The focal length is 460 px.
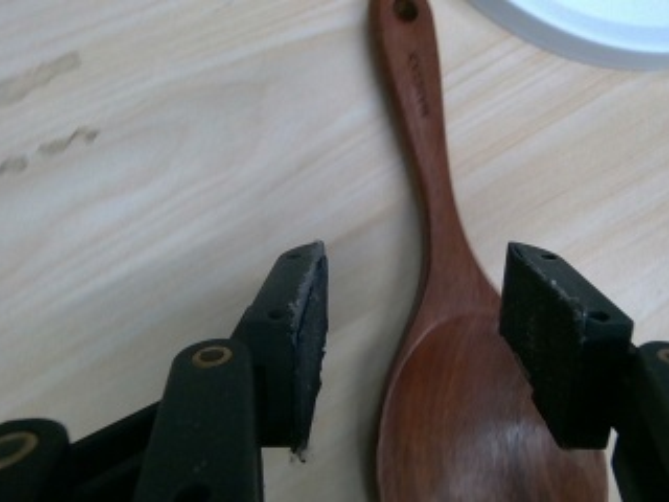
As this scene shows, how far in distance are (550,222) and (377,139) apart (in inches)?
2.87

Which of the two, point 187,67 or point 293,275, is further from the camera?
point 187,67

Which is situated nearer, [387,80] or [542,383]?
[542,383]

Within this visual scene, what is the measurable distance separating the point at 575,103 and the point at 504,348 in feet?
0.350

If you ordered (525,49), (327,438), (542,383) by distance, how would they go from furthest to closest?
(525,49)
(327,438)
(542,383)

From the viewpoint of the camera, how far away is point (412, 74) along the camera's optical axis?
0.520 ft

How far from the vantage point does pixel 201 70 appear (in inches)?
6.44

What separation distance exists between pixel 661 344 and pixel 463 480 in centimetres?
9.0

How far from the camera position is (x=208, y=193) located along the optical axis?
15.8 centimetres

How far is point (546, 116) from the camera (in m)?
0.171

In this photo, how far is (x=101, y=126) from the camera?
0.521 feet

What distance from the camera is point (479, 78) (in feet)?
0.562

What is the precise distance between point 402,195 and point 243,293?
0.065 meters

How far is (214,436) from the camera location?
0.056m

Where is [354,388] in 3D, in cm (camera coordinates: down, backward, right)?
(4.6, -15.4, 0.7)

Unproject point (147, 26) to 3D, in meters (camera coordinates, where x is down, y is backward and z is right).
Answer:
(-0.079, -0.164, -0.065)

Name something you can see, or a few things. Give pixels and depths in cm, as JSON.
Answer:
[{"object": "wooden spoon", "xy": [456, 354], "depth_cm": 13.9}]

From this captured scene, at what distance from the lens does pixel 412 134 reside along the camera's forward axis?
0.156m
